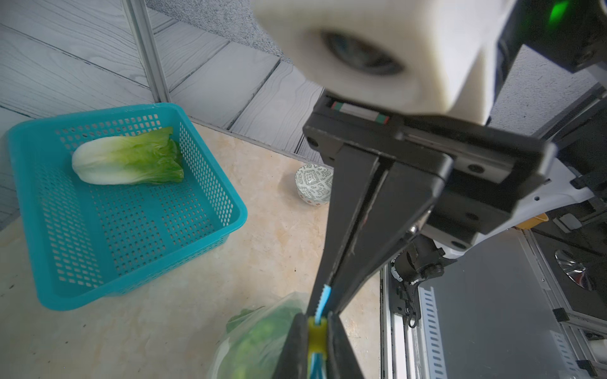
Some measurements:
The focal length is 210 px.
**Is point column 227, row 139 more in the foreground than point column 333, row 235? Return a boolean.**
false

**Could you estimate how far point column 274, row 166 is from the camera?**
approximately 58.1 centimetres

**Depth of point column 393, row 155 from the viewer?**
approximately 8.5 centimetres

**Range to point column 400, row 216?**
approximately 8.1 centimetres

